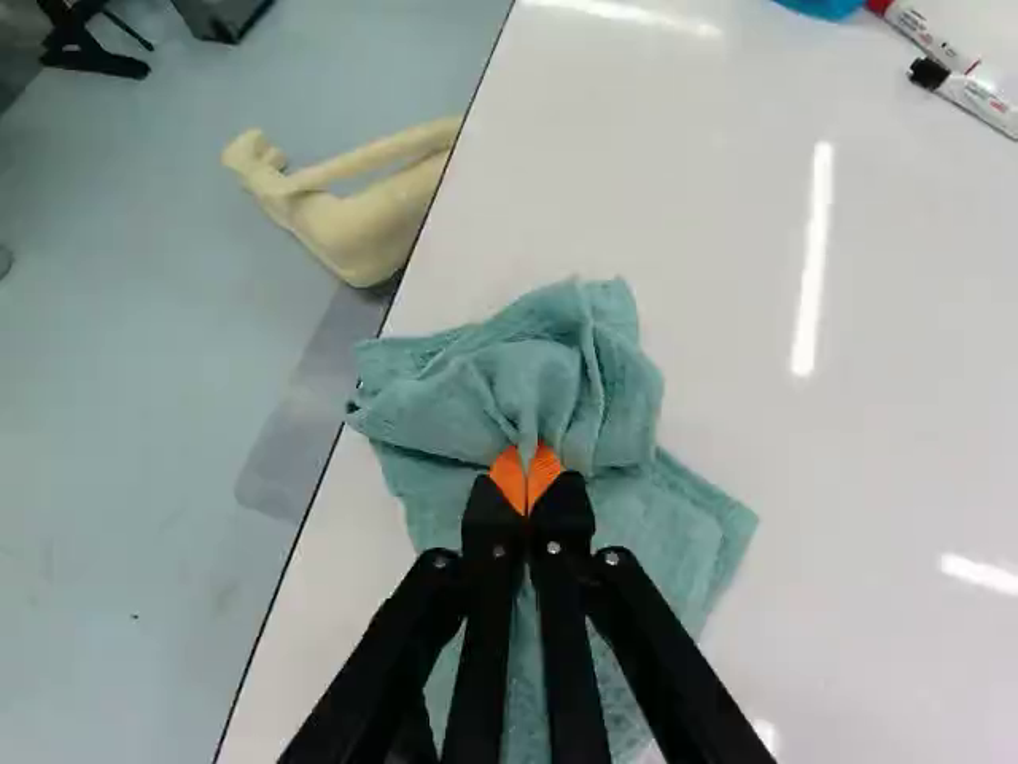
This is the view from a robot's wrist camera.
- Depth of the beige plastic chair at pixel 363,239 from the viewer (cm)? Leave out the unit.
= 93.3
